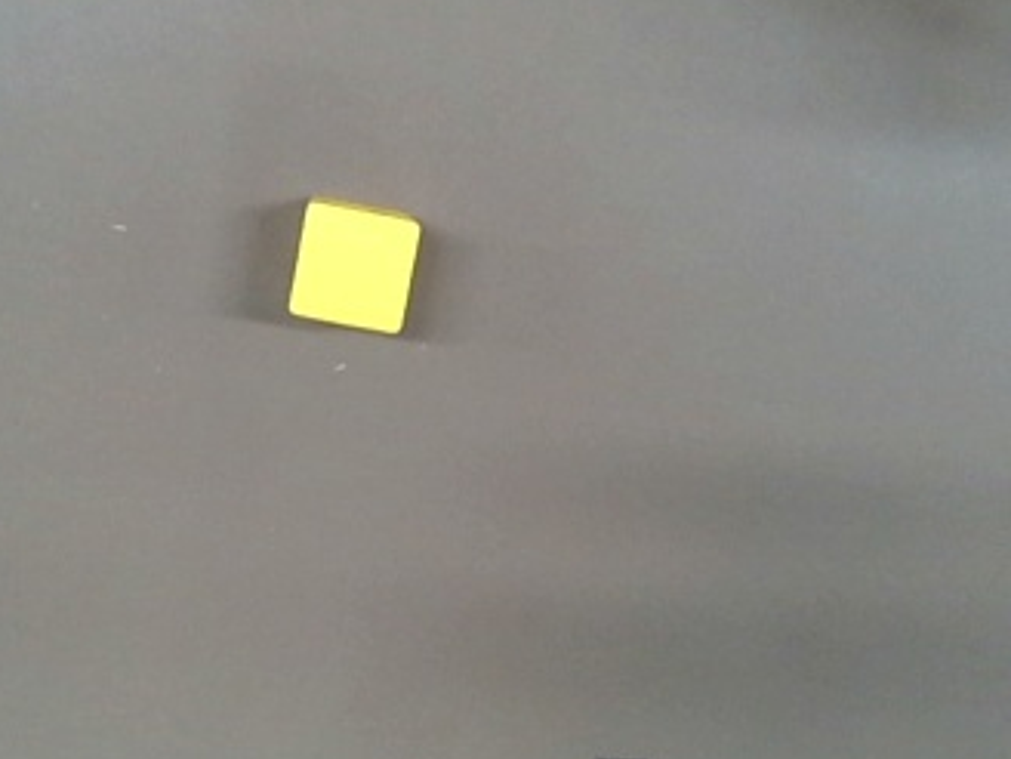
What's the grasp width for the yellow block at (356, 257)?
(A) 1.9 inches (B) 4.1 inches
(A)
